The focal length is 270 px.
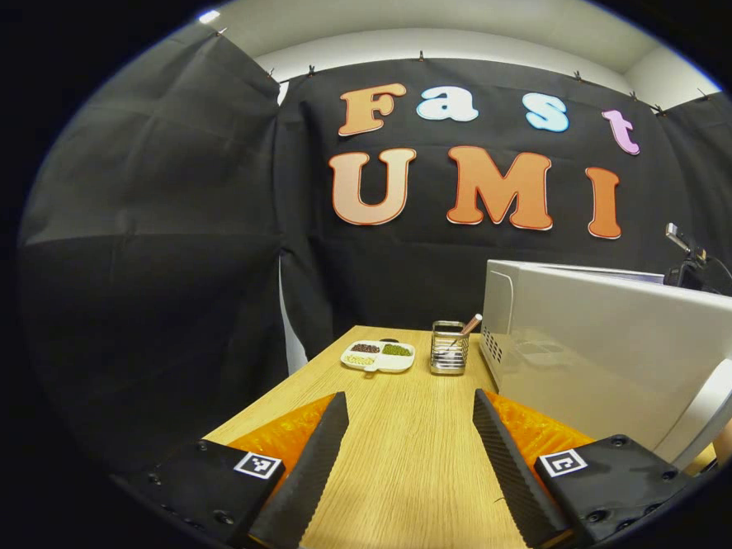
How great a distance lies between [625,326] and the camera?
0.404ft

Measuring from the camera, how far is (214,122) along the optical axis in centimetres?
63.7

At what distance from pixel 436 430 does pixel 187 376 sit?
0.68 meters

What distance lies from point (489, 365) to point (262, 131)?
1.19 m

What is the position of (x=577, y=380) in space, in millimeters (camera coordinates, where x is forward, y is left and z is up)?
(174, -200, -116)

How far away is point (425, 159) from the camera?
81.1 centimetres

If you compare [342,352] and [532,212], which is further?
[532,212]

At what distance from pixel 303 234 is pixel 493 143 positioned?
2.610 feet

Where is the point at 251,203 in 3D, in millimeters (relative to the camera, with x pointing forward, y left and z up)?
(848, 413, 284)

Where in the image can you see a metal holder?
(447, 347)

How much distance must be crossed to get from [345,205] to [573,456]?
0.94 meters

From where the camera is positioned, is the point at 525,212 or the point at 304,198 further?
the point at 304,198

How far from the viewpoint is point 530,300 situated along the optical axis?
311mm

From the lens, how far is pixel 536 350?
272 mm

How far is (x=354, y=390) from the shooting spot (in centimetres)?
41.8

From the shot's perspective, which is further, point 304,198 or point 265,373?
point 304,198

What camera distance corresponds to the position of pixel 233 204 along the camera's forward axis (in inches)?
30.54

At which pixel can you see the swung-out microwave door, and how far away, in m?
(620, 346), 0.125 m

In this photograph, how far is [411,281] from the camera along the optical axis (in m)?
0.88
